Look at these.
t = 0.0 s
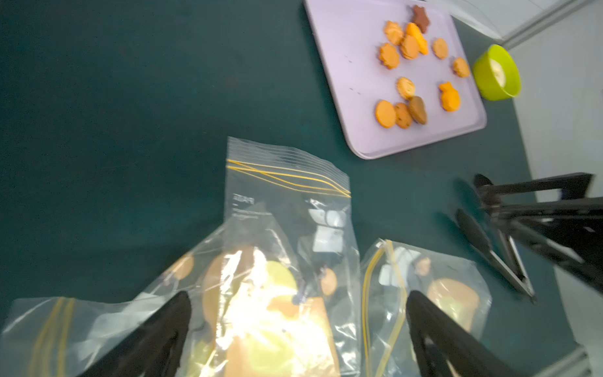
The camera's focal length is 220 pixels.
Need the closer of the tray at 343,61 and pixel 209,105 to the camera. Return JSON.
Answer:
{"value": "pixel 209,105"}
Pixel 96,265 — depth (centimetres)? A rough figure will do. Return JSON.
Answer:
{"value_cm": 18}
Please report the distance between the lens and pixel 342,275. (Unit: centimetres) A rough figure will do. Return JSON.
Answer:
{"value_cm": 28}
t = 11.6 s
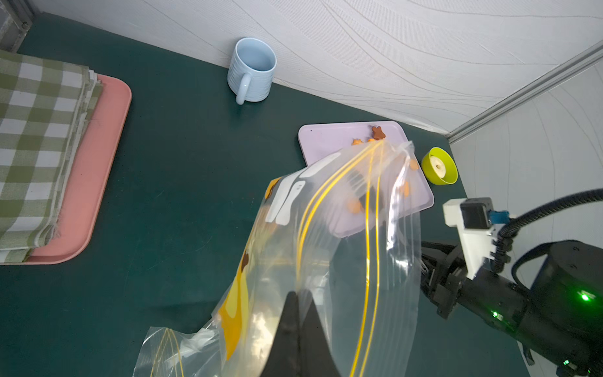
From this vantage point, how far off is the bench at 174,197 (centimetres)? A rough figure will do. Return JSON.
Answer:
{"value_cm": 38}
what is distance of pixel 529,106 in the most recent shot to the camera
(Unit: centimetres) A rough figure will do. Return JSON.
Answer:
{"value_cm": 66}
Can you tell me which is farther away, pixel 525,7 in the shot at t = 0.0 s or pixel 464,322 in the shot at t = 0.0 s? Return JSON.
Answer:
{"value": "pixel 525,7 in the shot at t = 0.0 s"}
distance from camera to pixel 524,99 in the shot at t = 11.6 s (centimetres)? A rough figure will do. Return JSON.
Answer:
{"value_cm": 66}
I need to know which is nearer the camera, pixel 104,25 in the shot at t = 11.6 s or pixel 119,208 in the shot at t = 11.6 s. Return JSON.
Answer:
{"value": "pixel 119,208 in the shot at t = 11.6 s"}
